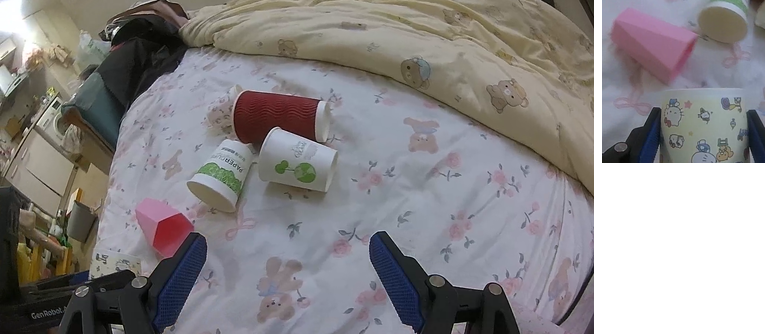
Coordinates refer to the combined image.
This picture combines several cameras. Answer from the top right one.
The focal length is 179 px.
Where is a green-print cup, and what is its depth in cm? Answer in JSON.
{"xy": [726, 15], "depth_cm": 22.2}
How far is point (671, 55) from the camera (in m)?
0.18
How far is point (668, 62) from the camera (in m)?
0.18
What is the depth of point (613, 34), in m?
0.20
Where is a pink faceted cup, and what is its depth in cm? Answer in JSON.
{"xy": [653, 44], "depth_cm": 18.5}
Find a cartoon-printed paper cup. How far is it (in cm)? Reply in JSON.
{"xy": [704, 151], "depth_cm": 8.5}
